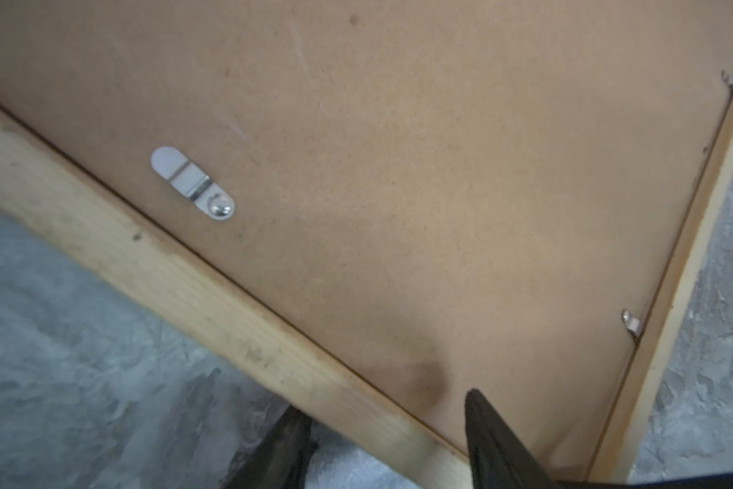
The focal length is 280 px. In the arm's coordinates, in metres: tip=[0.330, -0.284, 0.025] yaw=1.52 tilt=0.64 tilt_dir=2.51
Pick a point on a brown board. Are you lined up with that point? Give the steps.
Brown board: at (428, 165)
Spot straight below the gripper: (381, 405)
Offset right in the picture ≈ 0.020 m
Offset up in the picture ≈ 0.082 m
Picture right, in the arm's axes = (cos(yaw), sin(yaw)) = (cos(1.52), sin(1.52)) = (0.051, 0.999)
Picture up, in the arm's axes = (-sin(yaw), cos(yaw)) = (-0.999, 0.051)
Move = offset right × picture right + offset up × picture up = 0.020 × (0.051, 0.999) + 0.082 × (-0.999, 0.051) = (-0.081, 0.024) m
New position = tip + move = (0.330, -0.284) + (-0.081, 0.024) = (0.249, -0.260) m
Length of the move = √((-0.081)² + 0.024²) = 0.084 m
Lined up (within 0.02 m)? 0.084 ≥ 0.02, so no
